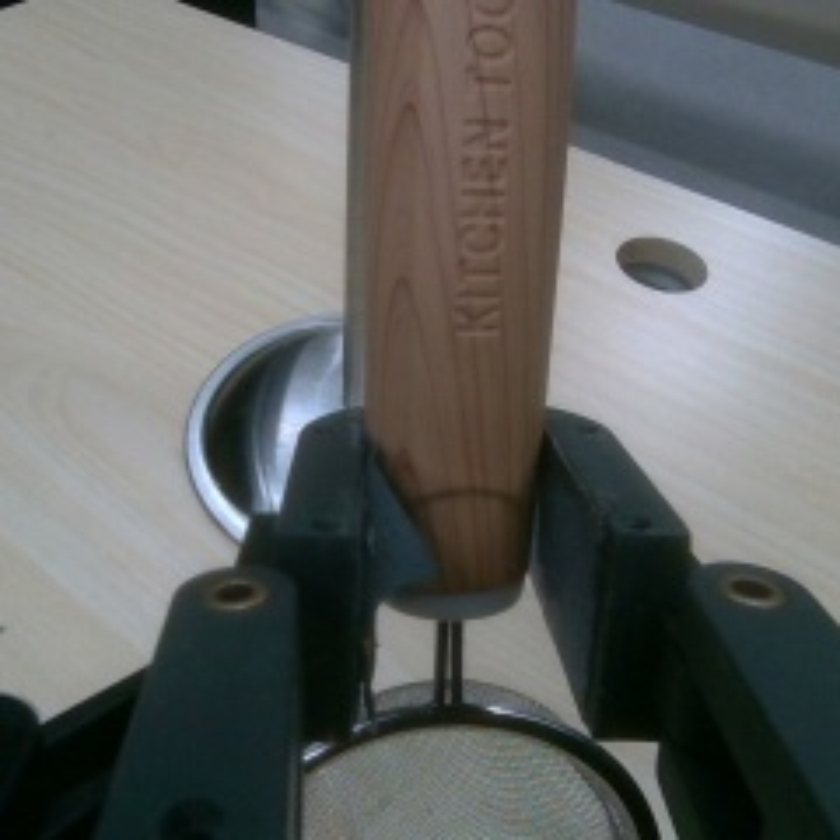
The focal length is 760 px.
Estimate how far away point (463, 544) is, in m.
0.096
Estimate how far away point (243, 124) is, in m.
0.498
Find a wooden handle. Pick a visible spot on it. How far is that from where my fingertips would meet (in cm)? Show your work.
Where the fingertips would meet: at (436, 464), depth ≈ 11.2 cm
Wooden handle: at (463, 61), depth ≈ 8.3 cm
Forward = object depth - fingertip depth = 8.3 - 11.2 = -2.9 cm
Right of the fingertips ≈ 0.1 cm
Down from the fingertips ≈ -4.6 cm
Total distance = √(forward² + right² + down²) = √((-2.9)² + 0.1² + (-4.6)²) = 5.4 cm
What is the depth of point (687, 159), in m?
2.132
